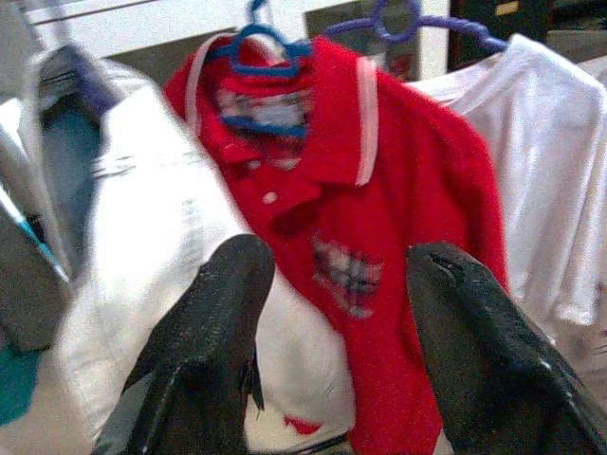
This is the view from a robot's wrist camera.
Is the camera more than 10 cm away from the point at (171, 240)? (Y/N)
Y
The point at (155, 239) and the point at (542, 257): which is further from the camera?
The point at (542, 257) is further away.
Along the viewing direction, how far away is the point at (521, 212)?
I'd estimate 34.1 cm.
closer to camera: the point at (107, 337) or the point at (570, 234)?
Going with the point at (107, 337).
